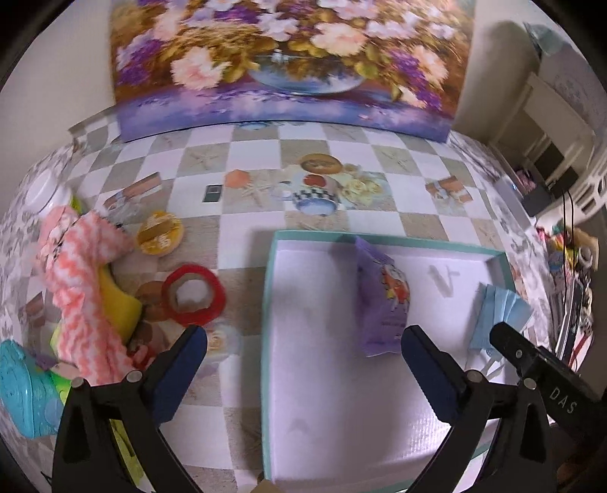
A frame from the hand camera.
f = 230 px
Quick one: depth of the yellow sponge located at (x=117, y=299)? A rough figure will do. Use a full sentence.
Relative to the camera, the yellow sponge located at (x=117, y=299) sits at a depth of 0.15m.
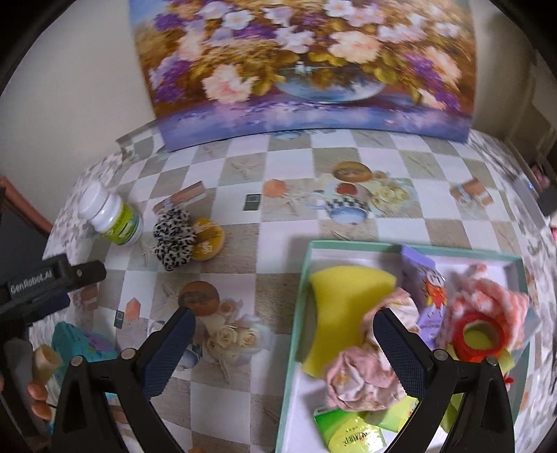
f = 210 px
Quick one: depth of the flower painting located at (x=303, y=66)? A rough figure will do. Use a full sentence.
Relative to the camera, the flower painting located at (x=303, y=66) sits at a depth of 0.23m.
